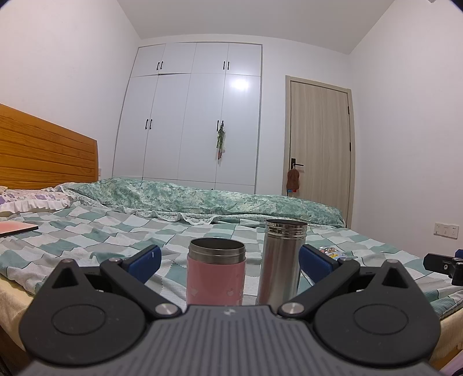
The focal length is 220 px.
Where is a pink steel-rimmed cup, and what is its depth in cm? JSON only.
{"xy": [216, 273], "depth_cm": 25.4}
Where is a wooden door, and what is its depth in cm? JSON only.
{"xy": [318, 139], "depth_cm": 234.2}
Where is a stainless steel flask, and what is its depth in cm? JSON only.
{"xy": [281, 260], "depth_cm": 27.8}
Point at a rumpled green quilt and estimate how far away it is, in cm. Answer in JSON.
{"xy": [202, 202], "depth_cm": 119.5}
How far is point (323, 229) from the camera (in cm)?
105.2
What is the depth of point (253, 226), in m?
1.055
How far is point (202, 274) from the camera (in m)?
0.254
